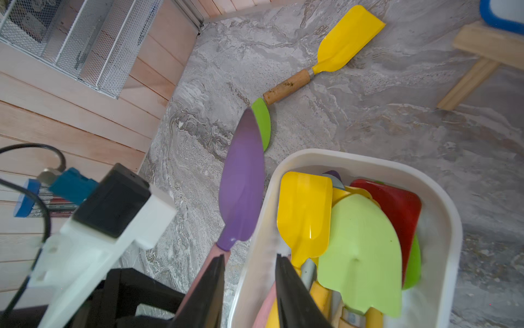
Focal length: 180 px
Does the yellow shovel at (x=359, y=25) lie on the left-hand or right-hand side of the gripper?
Right.
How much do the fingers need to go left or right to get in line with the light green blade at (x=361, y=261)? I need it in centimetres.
For the light green blade at (x=361, y=261): 10.7 centimetres to the right.
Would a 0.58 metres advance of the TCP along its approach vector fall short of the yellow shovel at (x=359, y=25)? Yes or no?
no
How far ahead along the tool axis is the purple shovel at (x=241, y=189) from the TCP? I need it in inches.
The purple shovel at (x=241, y=189) is 2.5 inches ahead.
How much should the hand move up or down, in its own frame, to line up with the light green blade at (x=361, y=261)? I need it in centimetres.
In the gripper's own frame, the vertical correction needed to align with the light green blade at (x=361, y=261) is 7.4 centimetres down.
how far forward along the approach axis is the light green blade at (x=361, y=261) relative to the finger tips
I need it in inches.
2.3 inches.
